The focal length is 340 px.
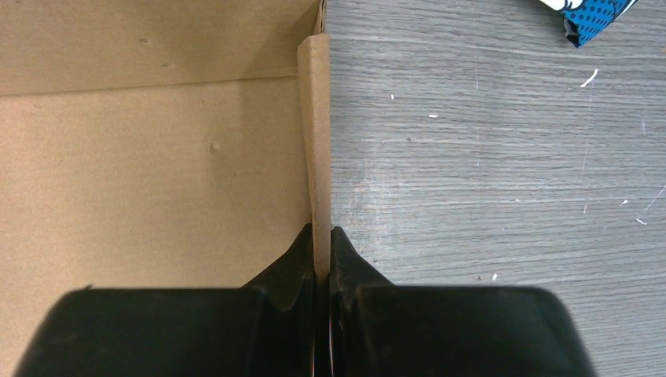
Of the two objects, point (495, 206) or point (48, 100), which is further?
point (495, 206)

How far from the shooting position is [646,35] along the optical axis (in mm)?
173

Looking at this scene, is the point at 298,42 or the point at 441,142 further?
the point at 441,142

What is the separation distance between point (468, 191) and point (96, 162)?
164 mm

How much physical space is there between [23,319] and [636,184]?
0.305 m

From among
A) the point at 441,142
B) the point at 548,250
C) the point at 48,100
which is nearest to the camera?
the point at 48,100

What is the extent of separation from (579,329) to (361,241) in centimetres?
14.4

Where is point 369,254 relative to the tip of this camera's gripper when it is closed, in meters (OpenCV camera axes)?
(0.022, 0.012, 0.013)

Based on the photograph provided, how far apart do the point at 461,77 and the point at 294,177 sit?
0.091 m

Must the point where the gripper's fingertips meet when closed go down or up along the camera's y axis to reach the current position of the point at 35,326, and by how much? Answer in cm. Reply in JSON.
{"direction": "down", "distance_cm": 3.7}

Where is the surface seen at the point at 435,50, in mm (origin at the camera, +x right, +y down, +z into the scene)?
(48, -64, 153)

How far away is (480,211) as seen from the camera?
170 millimetres

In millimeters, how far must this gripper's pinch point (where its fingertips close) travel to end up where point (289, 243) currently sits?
15

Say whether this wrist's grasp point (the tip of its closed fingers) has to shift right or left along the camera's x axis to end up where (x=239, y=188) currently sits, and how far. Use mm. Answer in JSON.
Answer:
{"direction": "left", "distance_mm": 35}

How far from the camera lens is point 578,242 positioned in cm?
18.4

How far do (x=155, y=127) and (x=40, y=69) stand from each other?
0.143 feet

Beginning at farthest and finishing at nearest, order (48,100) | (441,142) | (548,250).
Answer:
(548,250), (441,142), (48,100)

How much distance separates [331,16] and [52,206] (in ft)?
0.448

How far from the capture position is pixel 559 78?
6.58 inches

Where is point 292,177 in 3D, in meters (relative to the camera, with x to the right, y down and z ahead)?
(-0.016, -0.007, 0.146)

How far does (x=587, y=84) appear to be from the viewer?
171 millimetres

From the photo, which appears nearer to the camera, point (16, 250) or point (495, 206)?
point (16, 250)

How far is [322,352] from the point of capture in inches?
3.21

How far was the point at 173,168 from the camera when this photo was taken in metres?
0.138

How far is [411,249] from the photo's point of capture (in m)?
0.166

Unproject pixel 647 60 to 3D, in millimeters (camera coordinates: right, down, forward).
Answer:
(166, -69, 175)

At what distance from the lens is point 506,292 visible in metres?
0.034
